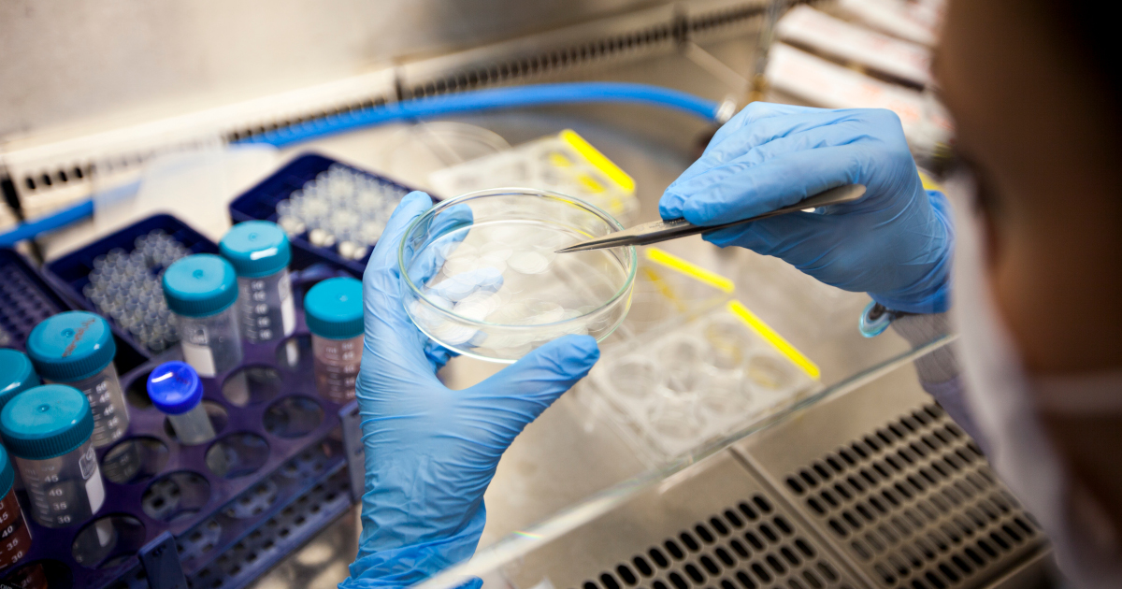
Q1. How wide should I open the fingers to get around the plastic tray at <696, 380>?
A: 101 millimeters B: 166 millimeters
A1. A

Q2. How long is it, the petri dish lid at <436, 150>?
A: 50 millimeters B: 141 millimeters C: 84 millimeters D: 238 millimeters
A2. C

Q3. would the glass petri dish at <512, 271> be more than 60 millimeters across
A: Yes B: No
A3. A

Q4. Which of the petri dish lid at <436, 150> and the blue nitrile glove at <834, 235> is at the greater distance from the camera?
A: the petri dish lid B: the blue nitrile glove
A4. A

